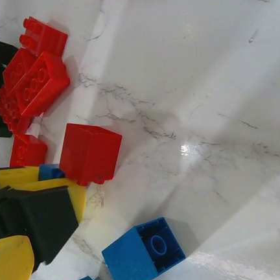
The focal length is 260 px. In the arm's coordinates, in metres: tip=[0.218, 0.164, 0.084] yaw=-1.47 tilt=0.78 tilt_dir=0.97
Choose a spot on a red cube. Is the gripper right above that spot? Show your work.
Red cube: pixel (89, 152)
Spot straight below the gripper: (232, 217)
Error right in the image: about -0.096 m
Error up in the image: about 0.039 m
Image right, in the arm's axes = (cos(yaw), sin(yaw)) = (cos(-1.47), sin(-1.47)) = (0.101, -0.995)
Image up, in the arm's axes = (-sin(yaw), cos(yaw)) = (0.995, 0.101)
Move = error right * image right + error up * image up = -0.096 * (0.101, -0.995) + 0.039 * (0.995, 0.101) = (0.029, 0.099) m
Goal = tip + move = (0.218, 0.164) + (0.029, 0.099) = (0.247, 0.263) m
Length of the move = sqrt(0.029^2 + 0.099^2) = 0.103 m
Lined up (within 0.02 m)? 0.103 >= 0.02, so no
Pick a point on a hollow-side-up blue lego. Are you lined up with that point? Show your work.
Hollow-side-up blue lego: pixel (144, 254)
Spot straight below the gripper: (232, 217)
Error right in the image: about -0.041 m
Error up in the image: about -0.022 m
Image right, in the arm's axes = (cos(yaw), sin(yaw)) = (cos(-1.47), sin(-1.47)) = (0.101, -0.995)
Image up, in the arm's axes = (-sin(yaw), cos(yaw)) = (0.995, 0.101)
Move = error right * image right + error up * image up = -0.041 * (0.101, -0.995) + (-0.022) * (0.995, 0.101) = (-0.026, 0.039) m
Goal = tip + move = (0.218, 0.164) + (-0.026, 0.039) = (0.192, 0.203) m
Length of the move = sqrt((-0.026)^2 + 0.039^2) = 0.047 m
Lined up (within 0.02 m)? 0.047 >= 0.02, so no
